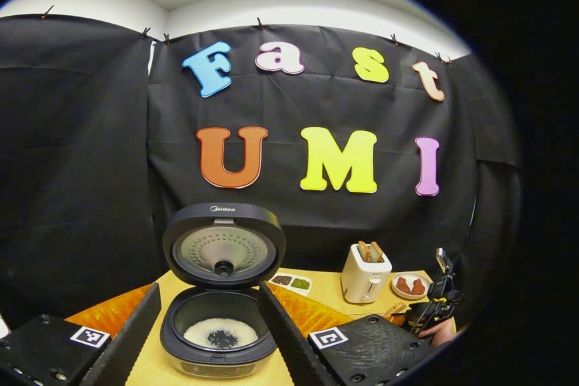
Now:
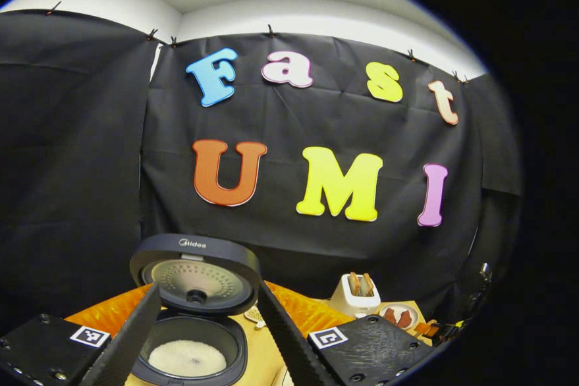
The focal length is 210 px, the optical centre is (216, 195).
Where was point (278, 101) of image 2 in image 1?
[273, 87]
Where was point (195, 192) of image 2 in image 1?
[203, 178]
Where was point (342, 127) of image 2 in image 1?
[336, 108]
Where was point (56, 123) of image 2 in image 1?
[62, 122]
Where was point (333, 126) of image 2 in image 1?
[327, 107]
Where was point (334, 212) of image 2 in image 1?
[336, 186]
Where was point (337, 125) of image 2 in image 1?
[330, 106]
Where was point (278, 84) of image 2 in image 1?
[272, 72]
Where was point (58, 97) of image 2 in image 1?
[62, 98]
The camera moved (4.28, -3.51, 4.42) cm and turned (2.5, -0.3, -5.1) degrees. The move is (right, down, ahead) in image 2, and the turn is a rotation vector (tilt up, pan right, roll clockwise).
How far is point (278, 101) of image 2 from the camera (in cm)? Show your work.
Match in image 1: (273, 87)
Lens distortion: too large to triangulate
Depth by eye ≈ 76.2 cm
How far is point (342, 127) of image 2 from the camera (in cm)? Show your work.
Match in image 1: (336, 108)
Lens distortion: too large to triangulate
Depth by eye ≈ 67.2 cm
